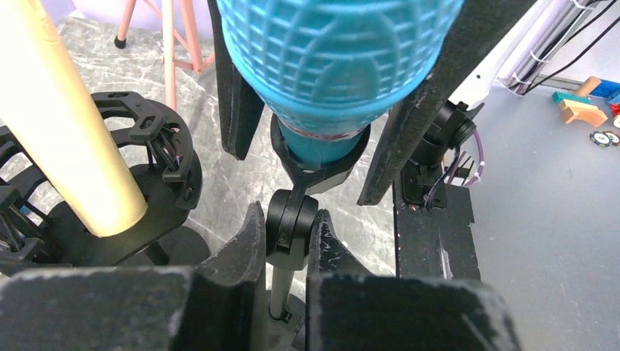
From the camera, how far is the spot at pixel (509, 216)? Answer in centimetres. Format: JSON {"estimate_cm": 50}
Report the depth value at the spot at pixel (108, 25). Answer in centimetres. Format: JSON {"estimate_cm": 67}
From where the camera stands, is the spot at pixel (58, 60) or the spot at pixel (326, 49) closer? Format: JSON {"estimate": "spot at pixel (326, 49)"}
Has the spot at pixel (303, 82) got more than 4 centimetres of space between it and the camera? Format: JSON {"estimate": true}
